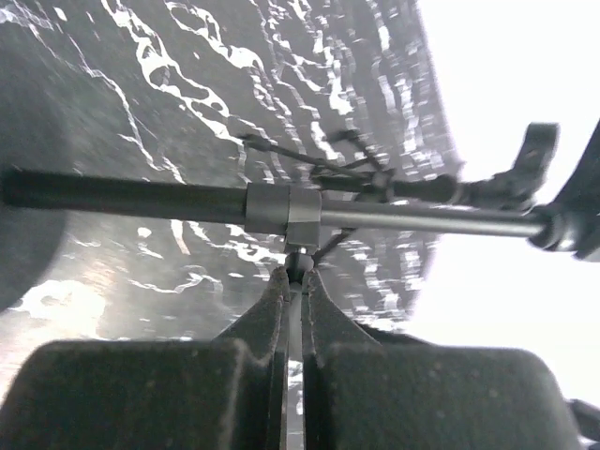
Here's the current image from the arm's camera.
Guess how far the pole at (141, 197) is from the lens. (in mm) approx. 144mm
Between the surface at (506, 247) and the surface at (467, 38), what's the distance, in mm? approx. 358mm
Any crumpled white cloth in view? nope
